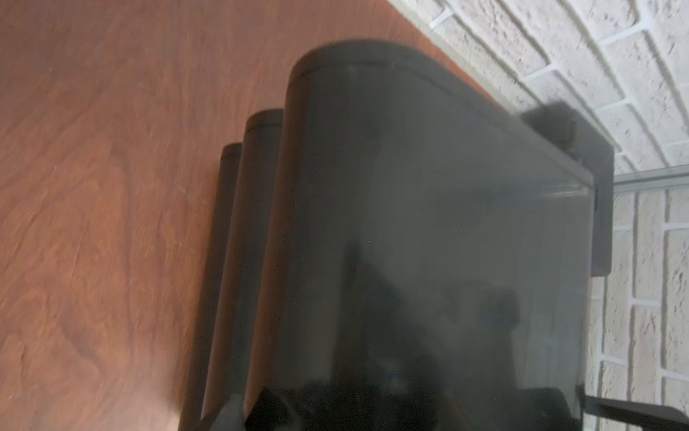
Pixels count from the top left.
Between the spot at pixel (303, 33) and the spot at pixel (462, 52), the one more in the foreground is the spot at pixel (303, 33).
From the camera's viewpoint, the farther of the spot at pixel (654, 134) and the spot at pixel (27, 301) is the spot at pixel (654, 134).
distance from the spot at pixel (303, 33) to the spot at pixel (654, 134) is roughly 24.9 inches
The segment joining the spot at pixel (375, 27) and the spot at pixel (27, 301) has a length of 14.8 inches.
The spot at pixel (38, 137) lies at roughly 7.4 inches from the camera.
Between the spot at pixel (375, 27) and the spot at pixel (49, 121), the lens is nearest to the spot at pixel (49, 121).
